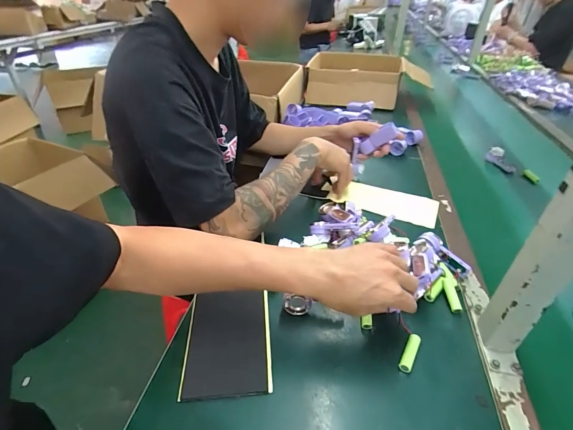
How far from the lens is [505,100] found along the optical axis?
143.6cm

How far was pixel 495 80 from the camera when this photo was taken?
61.29 inches

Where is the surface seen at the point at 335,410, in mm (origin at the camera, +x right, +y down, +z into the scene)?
(55, 218, 370)

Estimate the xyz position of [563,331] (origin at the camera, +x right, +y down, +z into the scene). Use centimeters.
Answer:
(42.2, 17.8, 50.3)

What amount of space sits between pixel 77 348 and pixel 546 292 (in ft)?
4.47

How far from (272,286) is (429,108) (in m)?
1.04

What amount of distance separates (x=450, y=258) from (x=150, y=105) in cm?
53.0

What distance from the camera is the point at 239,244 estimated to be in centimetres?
40.1

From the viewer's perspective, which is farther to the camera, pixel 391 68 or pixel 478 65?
pixel 478 65

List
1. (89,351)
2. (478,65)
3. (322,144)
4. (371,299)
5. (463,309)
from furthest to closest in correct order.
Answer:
(478,65)
(89,351)
(322,144)
(463,309)
(371,299)

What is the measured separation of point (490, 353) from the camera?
425 millimetres

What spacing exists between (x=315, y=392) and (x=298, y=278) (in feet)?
0.44

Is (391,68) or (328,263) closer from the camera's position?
(328,263)

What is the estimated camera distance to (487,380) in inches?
15.69

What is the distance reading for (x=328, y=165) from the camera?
65.4 cm

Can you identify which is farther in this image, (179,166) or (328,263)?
(179,166)

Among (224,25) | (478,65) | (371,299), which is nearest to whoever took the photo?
(371,299)

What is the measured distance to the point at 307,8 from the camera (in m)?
2.12

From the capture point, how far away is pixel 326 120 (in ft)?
3.24

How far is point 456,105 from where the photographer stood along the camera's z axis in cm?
156.5

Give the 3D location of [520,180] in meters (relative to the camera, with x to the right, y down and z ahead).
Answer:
(0.614, -0.090, 0.867)

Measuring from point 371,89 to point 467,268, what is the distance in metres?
0.89

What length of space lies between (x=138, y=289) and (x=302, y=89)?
105.5 centimetres
